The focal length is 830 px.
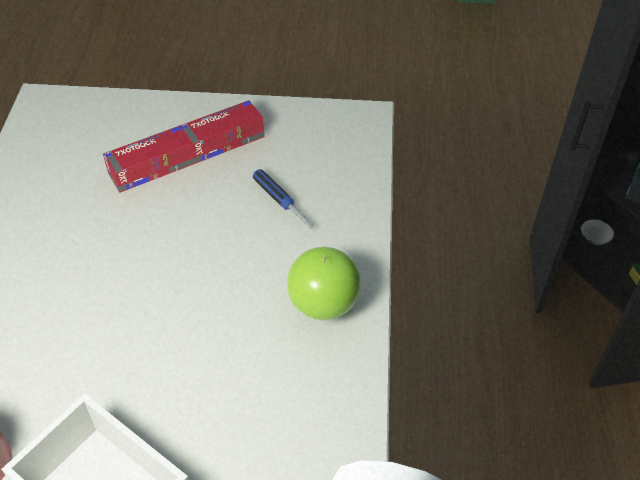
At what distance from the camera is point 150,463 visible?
0.79m

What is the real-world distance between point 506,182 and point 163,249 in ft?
5.08

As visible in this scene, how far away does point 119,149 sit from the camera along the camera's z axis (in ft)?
3.51

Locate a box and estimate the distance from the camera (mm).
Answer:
[184, 145], 1074 mm

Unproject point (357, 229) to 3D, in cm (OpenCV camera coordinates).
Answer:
(4.6, -1.3, 103.3)

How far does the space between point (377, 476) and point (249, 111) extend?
79.5 cm

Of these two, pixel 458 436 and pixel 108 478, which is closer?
pixel 108 478

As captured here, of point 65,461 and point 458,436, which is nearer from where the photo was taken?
point 65,461

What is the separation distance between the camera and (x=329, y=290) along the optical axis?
2.926ft

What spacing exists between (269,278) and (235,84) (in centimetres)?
175.4

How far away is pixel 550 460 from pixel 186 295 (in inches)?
45.71

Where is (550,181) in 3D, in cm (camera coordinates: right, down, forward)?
(56.0, -14.2, 202.7)

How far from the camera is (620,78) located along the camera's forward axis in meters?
1.51

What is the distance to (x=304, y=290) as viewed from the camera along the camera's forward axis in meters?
0.90

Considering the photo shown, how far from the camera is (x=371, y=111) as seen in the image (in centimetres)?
117.5

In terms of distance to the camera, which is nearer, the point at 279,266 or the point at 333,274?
the point at 333,274

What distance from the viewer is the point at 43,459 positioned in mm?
799

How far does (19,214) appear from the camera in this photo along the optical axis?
104.6 centimetres
